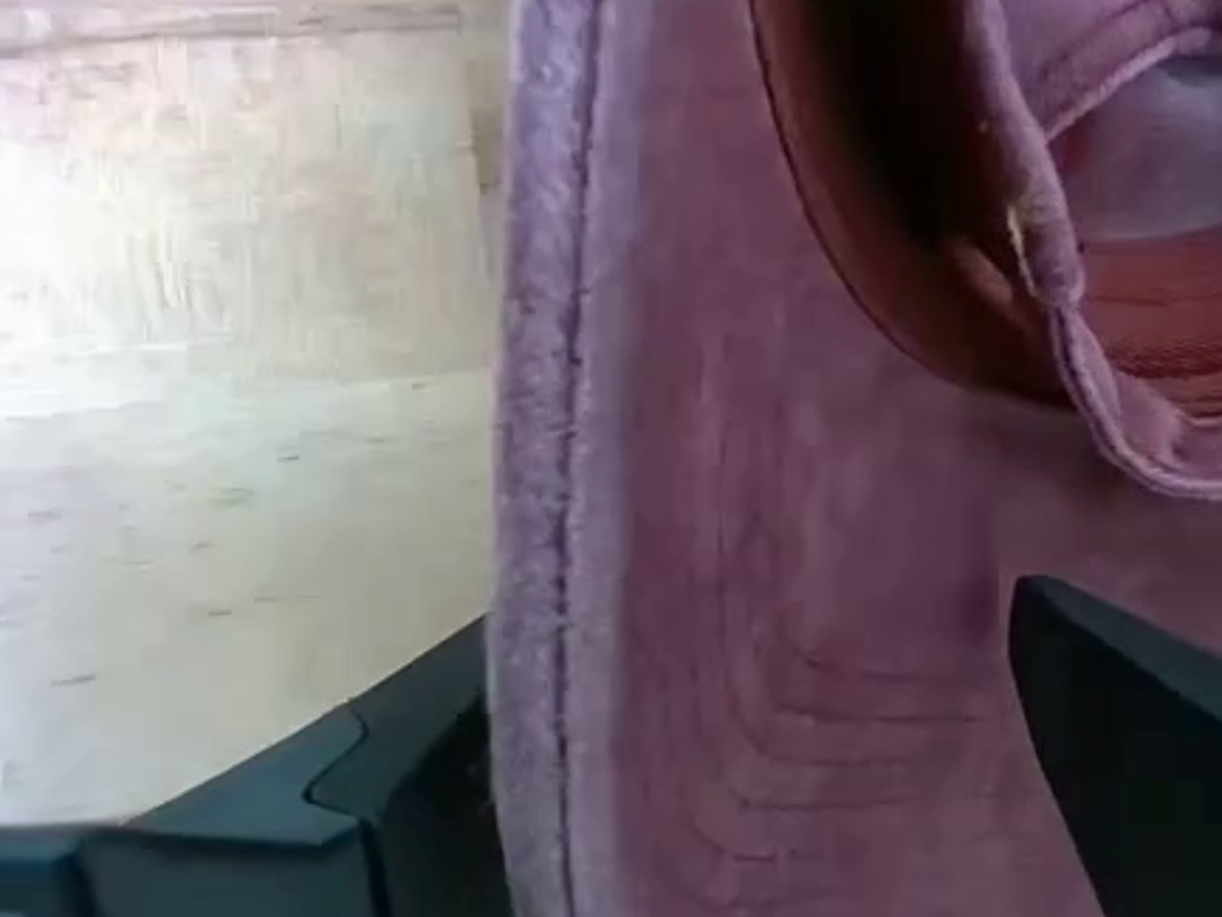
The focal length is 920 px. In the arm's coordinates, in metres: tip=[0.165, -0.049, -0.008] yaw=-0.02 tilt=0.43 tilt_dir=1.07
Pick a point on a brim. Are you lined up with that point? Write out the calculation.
Brim: pixel (788, 506)
Going straight down, the gripper lands at: (811, 631)
Gap right in the image ≈ -0.006 m
Gap up in the image ≈ 0.015 m
Image right, in the arm's axes = (cos(yaw), sin(yaw)) = (cos(-0.02), sin(-0.02)) = (1.000, -0.020)
Image up, in the arm's axes = (-sin(yaw), cos(yaw)) = (0.020, 1.000)
Move = gap right * image right + gap up * image up = -0.006 * (1.000, -0.020) + 0.015 * (0.020, 1.000) = (-0.006, 0.015) m
New position = tip + move = (0.165, -0.049) + (-0.006, 0.015) = (0.159, -0.034) m
Distance to move = sqrt((-0.006)^2 + 0.015^2) = 0.016 m
Lined up (within 0.02 m)? 0.016 < 0.02, so yes
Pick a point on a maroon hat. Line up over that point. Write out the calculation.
Maroon hat: pixel (1025, 260)
Going straight down, the gripper lands at: (811, 631)
Gap right in the image ≈ 0.013 m
Gap up in the image ≈ 0.038 m
Image right, in the arm's axes = (cos(yaw), sin(yaw)) = (cos(-0.02), sin(-0.02)) = (1.000, -0.020)
Image up, in the arm's axes = (-sin(yaw), cos(yaw)) = (0.020, 1.000)
Move = gap right * image right + gap up * image up = 0.013 * (1.000, -0.020) + 0.038 * (0.020, 1.000) = (0.014, 0.038) m
New position = tip + move = (0.165, -0.049) + (0.014, 0.038) = (0.179, -0.011) m
Distance to move = sqrt(0.014^2 + 0.038^2) = 0.040 m
Lined up before the move (within 0.02 m)? 0.040 >= 0.02, so no
